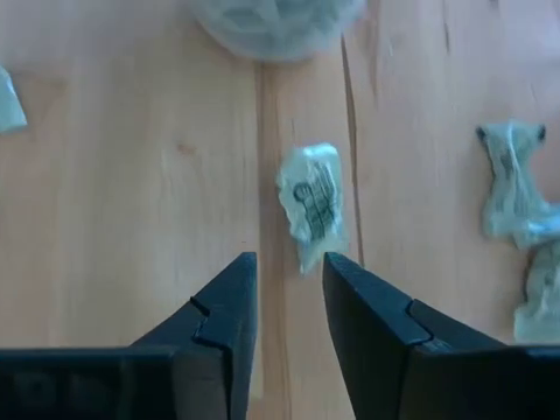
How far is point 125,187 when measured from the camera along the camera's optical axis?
0.165 m

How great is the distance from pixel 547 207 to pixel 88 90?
0.698ft

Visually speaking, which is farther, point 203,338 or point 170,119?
point 170,119

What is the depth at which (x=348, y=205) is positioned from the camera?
174 mm

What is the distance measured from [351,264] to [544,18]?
0.656ft

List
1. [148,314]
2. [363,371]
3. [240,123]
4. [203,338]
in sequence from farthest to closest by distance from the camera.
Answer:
[240,123] > [148,314] > [363,371] > [203,338]

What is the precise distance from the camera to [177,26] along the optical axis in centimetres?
18.4

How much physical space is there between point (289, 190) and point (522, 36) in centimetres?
15.4

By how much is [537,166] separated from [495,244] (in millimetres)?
46

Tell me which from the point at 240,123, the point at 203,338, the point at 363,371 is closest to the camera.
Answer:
the point at 203,338

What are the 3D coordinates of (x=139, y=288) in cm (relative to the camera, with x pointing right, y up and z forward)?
(-5.9, -3.3, 15.7)

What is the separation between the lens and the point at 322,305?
6.44 inches

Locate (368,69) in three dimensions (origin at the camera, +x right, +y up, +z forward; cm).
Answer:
(4.3, 7.0, 19.0)

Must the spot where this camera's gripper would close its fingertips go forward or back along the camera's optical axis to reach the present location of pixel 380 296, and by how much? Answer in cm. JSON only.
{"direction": "back", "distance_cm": 3.0}

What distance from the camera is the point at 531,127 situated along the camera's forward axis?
0.178m

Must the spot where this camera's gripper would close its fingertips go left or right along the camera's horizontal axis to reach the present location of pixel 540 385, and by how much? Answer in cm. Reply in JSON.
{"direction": "right", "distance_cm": 2.1}

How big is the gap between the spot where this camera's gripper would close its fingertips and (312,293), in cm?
5.8

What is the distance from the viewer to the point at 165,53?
0.180 metres

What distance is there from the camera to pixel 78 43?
0.579 ft

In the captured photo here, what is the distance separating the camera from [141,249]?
0.525 ft

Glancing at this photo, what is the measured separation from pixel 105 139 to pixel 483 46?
0.194 meters

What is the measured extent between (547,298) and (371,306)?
133 millimetres

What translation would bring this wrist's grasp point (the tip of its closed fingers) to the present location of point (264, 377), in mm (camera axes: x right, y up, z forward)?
(-12, -50, 45)

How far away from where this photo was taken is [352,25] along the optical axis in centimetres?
19.4

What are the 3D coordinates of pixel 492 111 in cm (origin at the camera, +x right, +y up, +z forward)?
(10.5, 4.9, 19.2)

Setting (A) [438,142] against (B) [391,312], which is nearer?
(B) [391,312]

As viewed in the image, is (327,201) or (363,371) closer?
(363,371)
